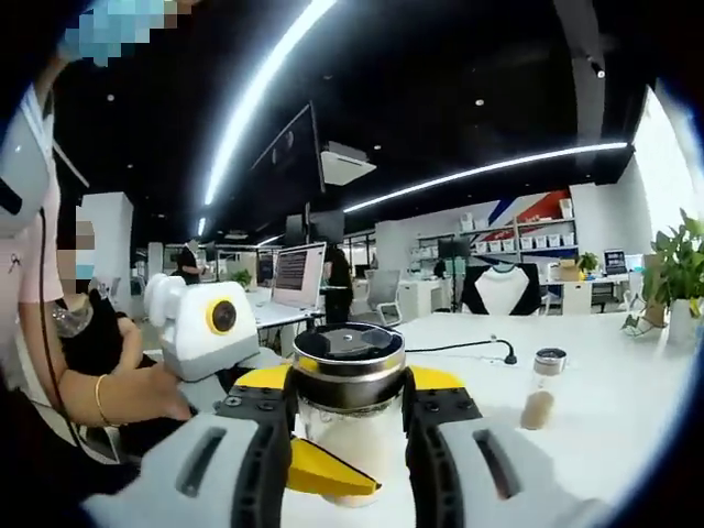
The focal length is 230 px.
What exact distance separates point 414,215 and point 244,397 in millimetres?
6042

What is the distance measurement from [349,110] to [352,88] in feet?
1.24

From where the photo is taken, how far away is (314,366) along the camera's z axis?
88 mm

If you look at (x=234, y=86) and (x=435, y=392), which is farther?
(x=234, y=86)

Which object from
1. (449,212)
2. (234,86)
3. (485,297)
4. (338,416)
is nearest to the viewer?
(338,416)

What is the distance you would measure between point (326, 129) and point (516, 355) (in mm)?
3007

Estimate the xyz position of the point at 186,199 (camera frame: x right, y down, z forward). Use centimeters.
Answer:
(-359.4, -140.3, 407.1)

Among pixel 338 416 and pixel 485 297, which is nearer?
pixel 338 416

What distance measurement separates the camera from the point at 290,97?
194.8 cm

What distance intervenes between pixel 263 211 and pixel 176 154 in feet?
9.74

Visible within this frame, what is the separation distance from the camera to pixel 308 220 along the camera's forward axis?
96.3 centimetres

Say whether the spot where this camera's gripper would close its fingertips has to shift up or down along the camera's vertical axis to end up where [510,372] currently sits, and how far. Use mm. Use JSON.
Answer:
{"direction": "down", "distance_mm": 200}

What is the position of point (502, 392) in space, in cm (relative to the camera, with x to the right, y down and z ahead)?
(30.4, 25.7, 33.3)

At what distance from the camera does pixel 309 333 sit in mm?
109

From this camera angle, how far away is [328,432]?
89mm

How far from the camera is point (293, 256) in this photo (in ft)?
3.10

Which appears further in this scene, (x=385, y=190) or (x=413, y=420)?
(x=385, y=190)

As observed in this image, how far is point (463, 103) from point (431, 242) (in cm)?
376.2

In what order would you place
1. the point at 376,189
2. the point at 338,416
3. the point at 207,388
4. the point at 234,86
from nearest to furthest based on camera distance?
1. the point at 338,416
2. the point at 207,388
3. the point at 234,86
4. the point at 376,189

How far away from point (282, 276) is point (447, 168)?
12.489 feet

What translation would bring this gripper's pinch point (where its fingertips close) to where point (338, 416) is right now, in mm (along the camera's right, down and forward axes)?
(-16, 11, -43)

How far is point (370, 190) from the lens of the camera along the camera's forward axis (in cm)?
474.7

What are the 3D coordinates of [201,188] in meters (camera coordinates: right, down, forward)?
(-2.872, -1.453, 3.700)

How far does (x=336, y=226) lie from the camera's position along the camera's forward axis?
7.170ft

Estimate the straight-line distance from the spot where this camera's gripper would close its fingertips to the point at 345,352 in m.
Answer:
0.04

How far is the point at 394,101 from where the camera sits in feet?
6.85

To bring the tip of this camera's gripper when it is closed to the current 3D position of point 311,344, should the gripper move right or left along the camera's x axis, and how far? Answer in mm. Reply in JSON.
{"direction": "left", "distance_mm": 28}
